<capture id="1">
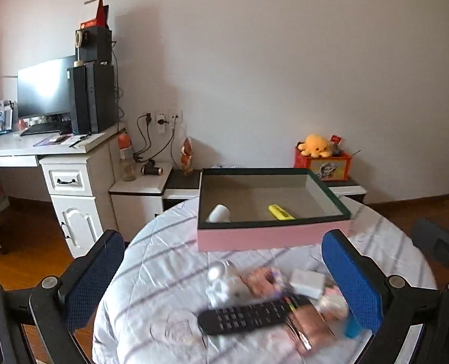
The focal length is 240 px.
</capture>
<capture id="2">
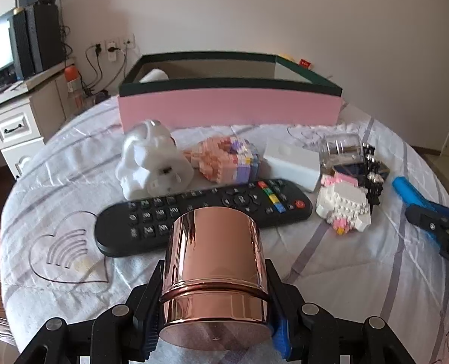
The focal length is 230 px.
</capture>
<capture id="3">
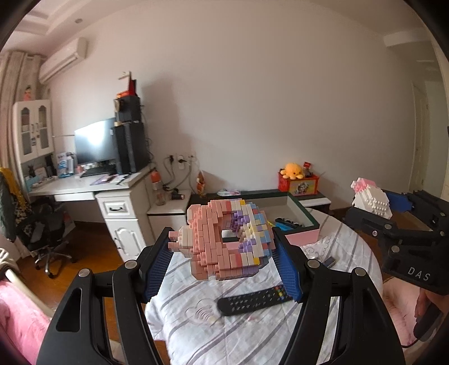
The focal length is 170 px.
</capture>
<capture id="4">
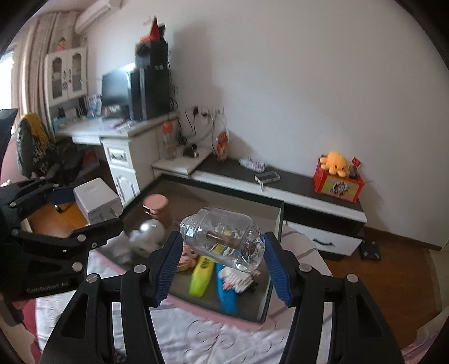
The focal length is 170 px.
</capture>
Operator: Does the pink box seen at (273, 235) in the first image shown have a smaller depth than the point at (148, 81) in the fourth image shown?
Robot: yes
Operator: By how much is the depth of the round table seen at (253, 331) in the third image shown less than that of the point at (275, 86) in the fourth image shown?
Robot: 70.6 centimeters
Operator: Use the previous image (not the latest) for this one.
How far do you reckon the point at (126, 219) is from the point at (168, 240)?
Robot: about 112.3 centimeters
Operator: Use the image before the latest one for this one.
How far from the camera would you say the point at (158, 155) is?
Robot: about 142.6 centimeters
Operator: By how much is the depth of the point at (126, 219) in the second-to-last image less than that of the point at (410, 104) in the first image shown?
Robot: 36.1 centimeters
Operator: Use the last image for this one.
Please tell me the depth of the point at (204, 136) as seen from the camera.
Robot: about 125.5 centimeters
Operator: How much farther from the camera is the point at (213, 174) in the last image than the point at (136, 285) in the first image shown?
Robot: 78.1 centimeters
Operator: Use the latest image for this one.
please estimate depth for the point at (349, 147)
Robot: about 92.2 centimeters
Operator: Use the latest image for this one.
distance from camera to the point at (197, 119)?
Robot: about 119.9 centimeters
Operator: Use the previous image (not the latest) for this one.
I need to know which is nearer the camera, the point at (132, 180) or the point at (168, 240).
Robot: the point at (168, 240)
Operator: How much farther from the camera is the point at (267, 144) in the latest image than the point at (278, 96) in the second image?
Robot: 88.5 centimeters
